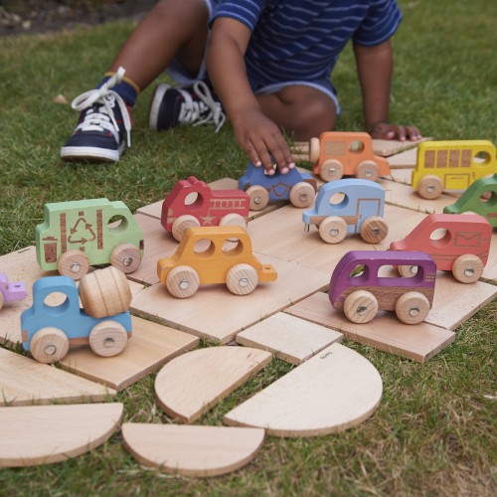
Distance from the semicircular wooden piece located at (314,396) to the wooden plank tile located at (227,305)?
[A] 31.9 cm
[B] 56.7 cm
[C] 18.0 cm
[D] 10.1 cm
[C]

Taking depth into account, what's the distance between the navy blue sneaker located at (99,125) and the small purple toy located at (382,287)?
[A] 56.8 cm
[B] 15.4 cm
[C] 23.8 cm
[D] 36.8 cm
[A]

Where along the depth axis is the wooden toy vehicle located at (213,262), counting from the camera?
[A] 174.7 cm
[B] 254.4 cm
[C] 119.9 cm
[C]

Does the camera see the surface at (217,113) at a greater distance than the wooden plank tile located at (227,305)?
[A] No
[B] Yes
[B]

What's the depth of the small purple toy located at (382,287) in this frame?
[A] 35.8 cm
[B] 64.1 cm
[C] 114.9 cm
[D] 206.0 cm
[C]

